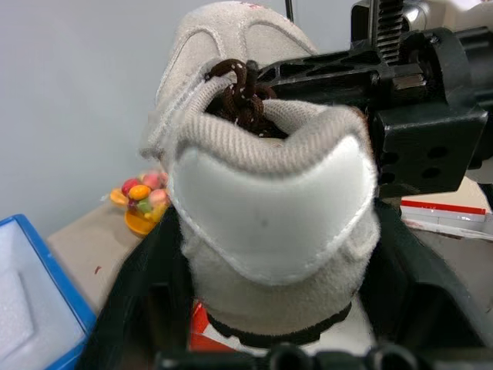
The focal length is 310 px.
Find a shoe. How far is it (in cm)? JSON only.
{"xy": [280, 223], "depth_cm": 5.8}
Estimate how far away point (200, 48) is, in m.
0.13
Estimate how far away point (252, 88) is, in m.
0.08
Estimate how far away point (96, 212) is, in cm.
58.1
